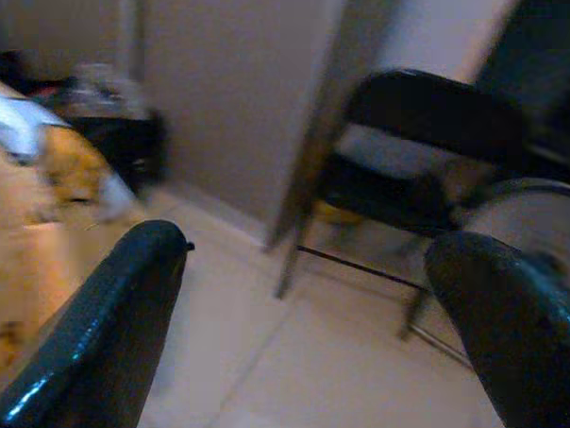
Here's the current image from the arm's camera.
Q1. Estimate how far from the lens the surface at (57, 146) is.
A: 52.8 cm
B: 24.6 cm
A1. A

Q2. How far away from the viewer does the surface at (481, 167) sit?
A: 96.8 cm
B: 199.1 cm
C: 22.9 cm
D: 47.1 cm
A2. A

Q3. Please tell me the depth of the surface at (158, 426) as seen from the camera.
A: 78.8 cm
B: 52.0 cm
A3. A

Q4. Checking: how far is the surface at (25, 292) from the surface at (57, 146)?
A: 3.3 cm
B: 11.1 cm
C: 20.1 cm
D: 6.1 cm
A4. C

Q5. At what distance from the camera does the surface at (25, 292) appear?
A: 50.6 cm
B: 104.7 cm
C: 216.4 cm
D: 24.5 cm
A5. A

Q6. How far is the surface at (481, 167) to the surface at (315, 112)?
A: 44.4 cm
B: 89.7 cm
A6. A

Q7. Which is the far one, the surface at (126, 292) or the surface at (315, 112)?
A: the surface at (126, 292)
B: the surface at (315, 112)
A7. B

